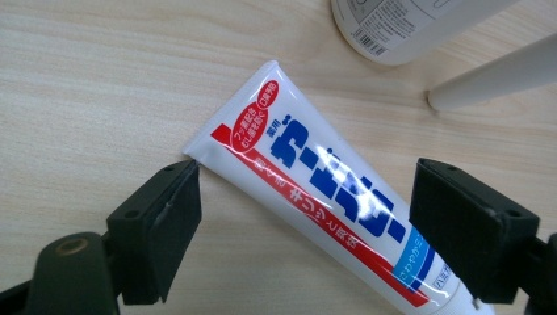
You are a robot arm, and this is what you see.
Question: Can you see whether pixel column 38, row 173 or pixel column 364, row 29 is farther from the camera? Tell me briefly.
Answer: pixel column 364, row 29

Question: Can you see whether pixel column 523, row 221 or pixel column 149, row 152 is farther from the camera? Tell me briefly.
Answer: pixel column 149, row 152

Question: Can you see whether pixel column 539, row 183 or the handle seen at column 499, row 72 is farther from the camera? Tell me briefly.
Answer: pixel column 539, row 183

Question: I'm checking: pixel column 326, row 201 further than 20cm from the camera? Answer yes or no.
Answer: No

